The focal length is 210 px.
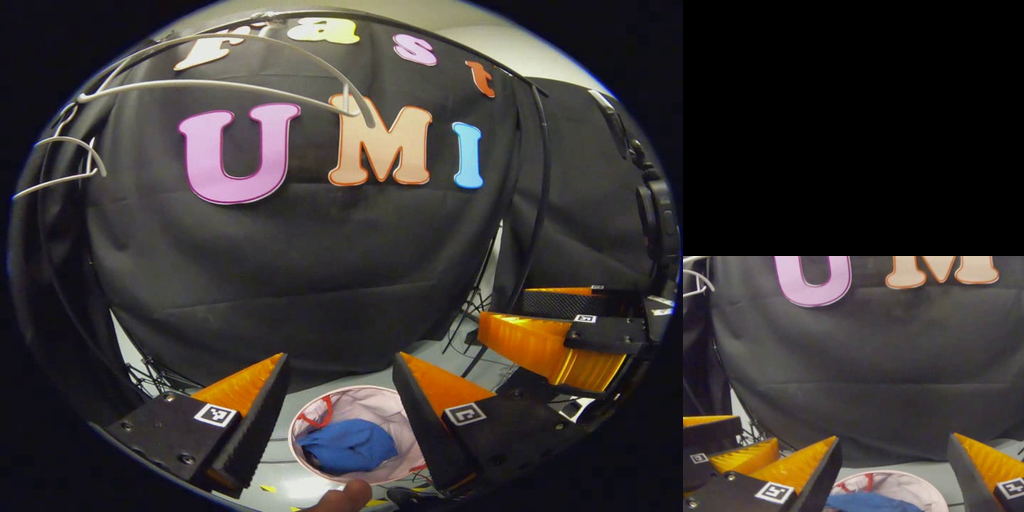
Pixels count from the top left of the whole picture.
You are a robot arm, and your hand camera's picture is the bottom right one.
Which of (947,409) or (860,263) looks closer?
(860,263)

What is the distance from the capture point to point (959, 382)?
2.092ft

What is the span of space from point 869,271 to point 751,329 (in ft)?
1.570

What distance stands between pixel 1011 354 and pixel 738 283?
102.3cm

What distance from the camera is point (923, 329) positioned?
0.553 meters

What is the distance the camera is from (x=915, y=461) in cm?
104.3

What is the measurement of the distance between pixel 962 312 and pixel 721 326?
0.885 metres

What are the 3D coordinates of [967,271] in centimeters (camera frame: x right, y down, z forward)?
(31.2, -35.5, 42.3)

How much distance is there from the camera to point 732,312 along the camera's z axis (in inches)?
25.11

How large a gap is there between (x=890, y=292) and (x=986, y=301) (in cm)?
29.5

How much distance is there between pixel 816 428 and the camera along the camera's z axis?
2.835 ft

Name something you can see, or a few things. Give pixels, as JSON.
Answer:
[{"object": "hamper", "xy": [923, 499]}]

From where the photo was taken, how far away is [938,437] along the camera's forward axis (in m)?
0.820

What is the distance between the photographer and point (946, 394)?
66.9 cm

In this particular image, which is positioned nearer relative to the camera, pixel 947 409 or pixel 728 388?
pixel 947 409

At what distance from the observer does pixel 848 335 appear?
60.9cm

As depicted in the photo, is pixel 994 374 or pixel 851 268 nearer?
pixel 851 268

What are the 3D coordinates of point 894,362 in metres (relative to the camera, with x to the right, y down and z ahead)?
(0.130, -0.075, 0.631)
